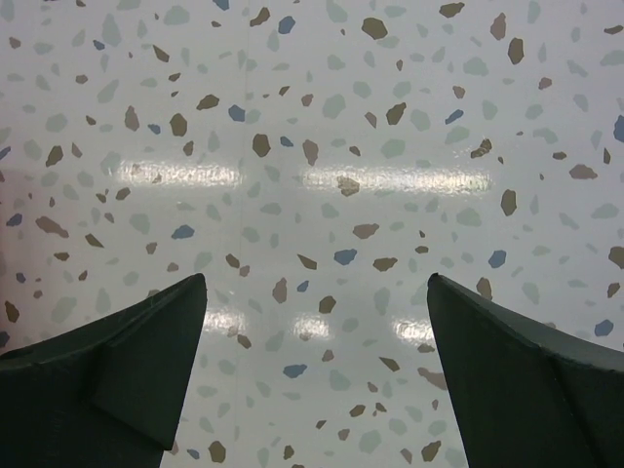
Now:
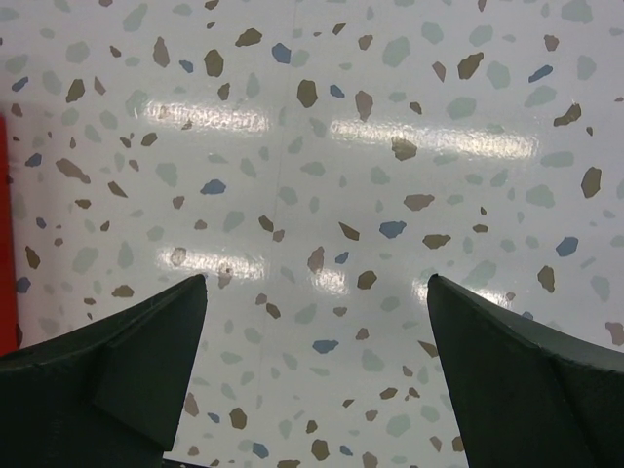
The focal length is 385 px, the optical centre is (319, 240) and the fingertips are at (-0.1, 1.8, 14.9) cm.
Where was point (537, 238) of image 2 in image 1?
[471, 254]
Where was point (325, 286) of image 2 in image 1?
[290, 313]
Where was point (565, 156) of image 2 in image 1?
[483, 182]
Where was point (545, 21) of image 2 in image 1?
[452, 76]
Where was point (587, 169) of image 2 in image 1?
[503, 191]
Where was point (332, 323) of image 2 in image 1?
[300, 348]
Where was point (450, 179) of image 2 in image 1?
[391, 209]
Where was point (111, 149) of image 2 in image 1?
[88, 205]
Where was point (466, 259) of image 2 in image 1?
[413, 278]
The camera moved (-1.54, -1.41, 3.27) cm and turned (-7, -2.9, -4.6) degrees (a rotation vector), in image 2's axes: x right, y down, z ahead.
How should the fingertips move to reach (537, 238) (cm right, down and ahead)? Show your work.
In image 1: (471, 254)
Lens distortion: small
Without the rotation = (471, 254) rotated by (7, 2.9, 4.6) degrees = (494, 220)
Disparity in x = 494 − 537 = -43 px
Pixels from centre = 494 − 319 = 175 px
Depth = (focal length × move right − pixels from centre × move ahead) ÷ disparity = (385 × (-1.54) − 175 × 3.27) ÷ (-43) = (-592.9 − 572.25) ÷ (-43) = -1165.15 ÷ (-43) = 27.1 cm
Right of the camera ≈ 15.6 cm
Down from the camera ≈ -0.1 cm
Offset = (right, down, depth) − fingertips = (15.6, -0.1, 27.1) − (-0.1, 1.8, 14.9) = (15.7, -1.9, 12.2) cm
If I closed now, would that point be between the fingertips? no
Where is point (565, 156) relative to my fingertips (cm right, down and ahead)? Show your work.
In image 1: (483, 182)
Lens distortion: small
Without the rotation = (483, 182) rotated by (7, 2.9, 4.6) degrees = (517, 146)
Disparity in x = 517 − 565 = -48 px
Pixels from centre = 517 − 319 = 198 px
Depth = (focal length × move right − pixels from centre × move ahead) ÷ disparity = (385 × (-1.54) − 198 × 3.27) ÷ (-48) = (-592.9 − 647.46) ÷ (-48) = -1240.36 ÷ (-48) = 25.8 cm
Right of the camera ≈ 16.7 cm
Down from the camera ≈ -5.7 cm
Offset = (right, down, depth) − fingertips = (16.7, -5.7, 25.8) − (-0.1, 1.8, 14.9) = (16.8, -7.5, 10.9) cm
If I closed now, would that point be between the fingertips? no
